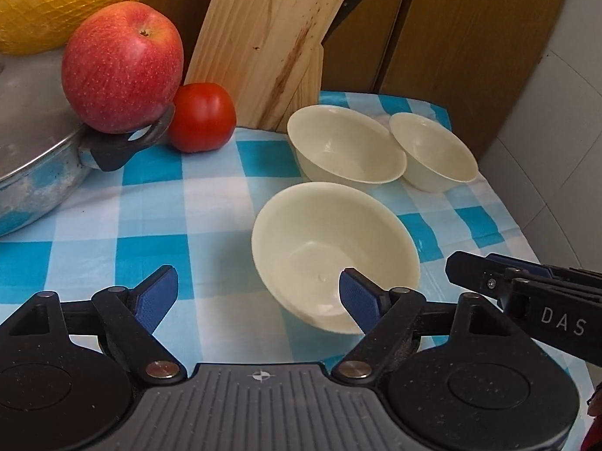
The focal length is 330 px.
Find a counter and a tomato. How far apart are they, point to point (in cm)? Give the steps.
Counter: pixel (183, 208), depth ~ 26.7 cm
Tomato: pixel (202, 117), depth ~ 28.2 cm
Gap across the image ~ 8.2 cm
Depth gap = 28.2 - 26.7 = 1.5 cm
Straight-line distance = sqrt(gap across the image**2 + depth gap**2) = sqrt(8.2**2 + 1.5**2) = 8.3 cm
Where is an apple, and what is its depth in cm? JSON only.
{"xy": [122, 67], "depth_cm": 16.1}
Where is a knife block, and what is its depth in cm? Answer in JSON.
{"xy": [275, 34], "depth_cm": 28.1}
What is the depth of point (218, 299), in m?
0.218
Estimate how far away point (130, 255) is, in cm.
22.9
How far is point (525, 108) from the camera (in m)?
0.507
